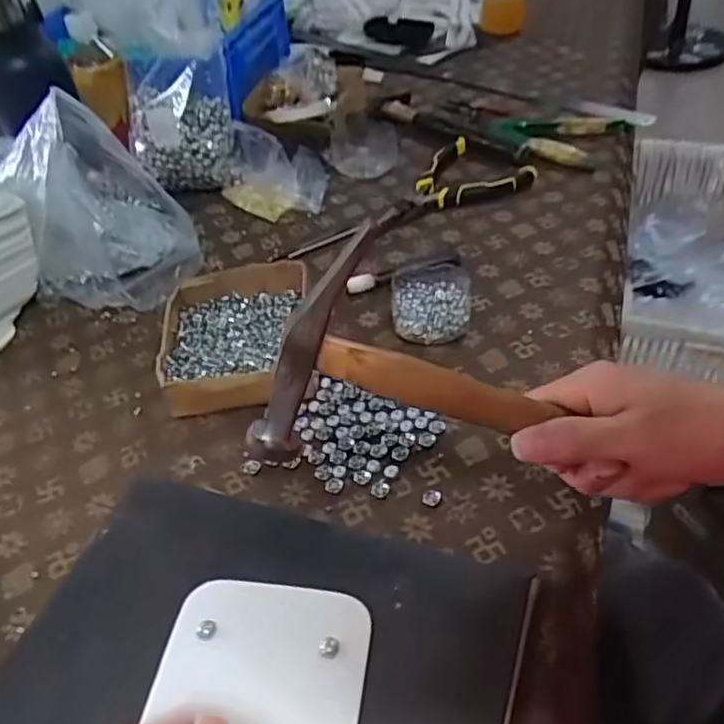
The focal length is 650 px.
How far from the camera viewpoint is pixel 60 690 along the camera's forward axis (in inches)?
15.14

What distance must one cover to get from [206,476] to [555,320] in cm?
31.8

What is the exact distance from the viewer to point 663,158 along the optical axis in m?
1.48

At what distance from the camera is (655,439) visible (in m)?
0.33

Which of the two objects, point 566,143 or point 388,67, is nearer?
point 566,143

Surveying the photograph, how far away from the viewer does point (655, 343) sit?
3.759 ft

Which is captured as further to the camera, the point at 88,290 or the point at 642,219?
the point at 642,219

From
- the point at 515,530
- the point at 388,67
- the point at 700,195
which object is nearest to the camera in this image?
the point at 515,530

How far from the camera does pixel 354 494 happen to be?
1.516ft

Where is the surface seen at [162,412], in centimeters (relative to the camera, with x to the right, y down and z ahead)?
(-16.4, 4.1, 53.2)

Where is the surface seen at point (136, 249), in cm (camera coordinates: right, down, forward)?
(-22.2, -11.1, 63.9)

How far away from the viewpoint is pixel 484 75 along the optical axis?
2.959 ft

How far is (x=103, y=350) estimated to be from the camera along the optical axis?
0.59 metres

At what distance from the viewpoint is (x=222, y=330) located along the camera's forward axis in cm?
57.2

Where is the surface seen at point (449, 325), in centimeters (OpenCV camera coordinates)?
(7.4, -3.1, 54.5)

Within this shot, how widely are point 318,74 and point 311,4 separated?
279mm

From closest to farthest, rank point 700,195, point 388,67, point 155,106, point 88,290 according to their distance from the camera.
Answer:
point 88,290
point 155,106
point 388,67
point 700,195

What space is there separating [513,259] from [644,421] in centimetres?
32.1

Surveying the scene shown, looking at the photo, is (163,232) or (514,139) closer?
(163,232)

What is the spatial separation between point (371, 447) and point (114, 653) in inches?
8.42

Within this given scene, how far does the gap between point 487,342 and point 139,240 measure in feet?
1.17

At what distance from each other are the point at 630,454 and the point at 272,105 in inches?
27.36

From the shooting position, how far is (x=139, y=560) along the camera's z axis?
1.425 feet
